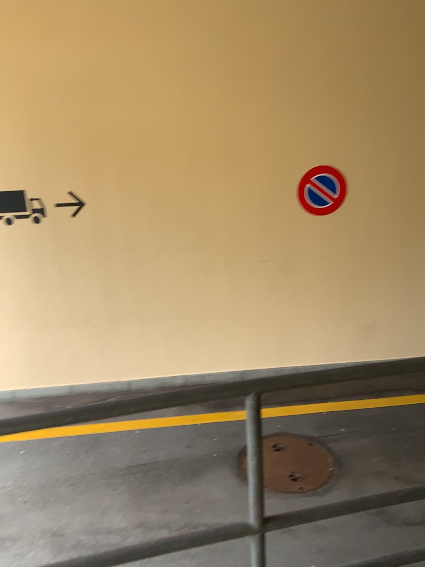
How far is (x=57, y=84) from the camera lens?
4391 millimetres

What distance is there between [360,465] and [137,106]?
3717 mm

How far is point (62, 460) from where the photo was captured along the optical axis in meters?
4.02

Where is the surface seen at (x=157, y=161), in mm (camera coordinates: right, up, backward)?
(-534, 1134, -4613)

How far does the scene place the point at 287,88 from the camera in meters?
4.49

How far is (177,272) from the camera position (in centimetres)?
492

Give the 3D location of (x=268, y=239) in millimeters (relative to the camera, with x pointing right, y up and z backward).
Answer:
(582, 394, -4863)

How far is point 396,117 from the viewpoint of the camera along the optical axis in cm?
459

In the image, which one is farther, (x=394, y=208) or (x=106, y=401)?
(x=394, y=208)

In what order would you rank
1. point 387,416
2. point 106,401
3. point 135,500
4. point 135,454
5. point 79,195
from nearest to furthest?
point 106,401, point 135,500, point 135,454, point 387,416, point 79,195

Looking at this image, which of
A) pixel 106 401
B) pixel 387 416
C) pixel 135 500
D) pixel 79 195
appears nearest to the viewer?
pixel 106 401

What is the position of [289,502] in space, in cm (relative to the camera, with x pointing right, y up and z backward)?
(56, -162, -338)

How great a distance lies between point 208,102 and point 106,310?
2.35 m

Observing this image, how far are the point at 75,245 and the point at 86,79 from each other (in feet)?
5.22

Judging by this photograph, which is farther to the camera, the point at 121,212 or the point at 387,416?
the point at 121,212

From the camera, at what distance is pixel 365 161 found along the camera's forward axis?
4691 mm

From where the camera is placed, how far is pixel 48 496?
358cm

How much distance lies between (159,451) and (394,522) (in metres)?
1.93

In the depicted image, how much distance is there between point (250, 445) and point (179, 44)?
4001mm

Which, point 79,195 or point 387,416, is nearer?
point 387,416

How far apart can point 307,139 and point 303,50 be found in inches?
31.6

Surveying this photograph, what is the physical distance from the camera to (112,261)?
4.85 metres

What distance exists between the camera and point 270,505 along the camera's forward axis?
11.2 feet
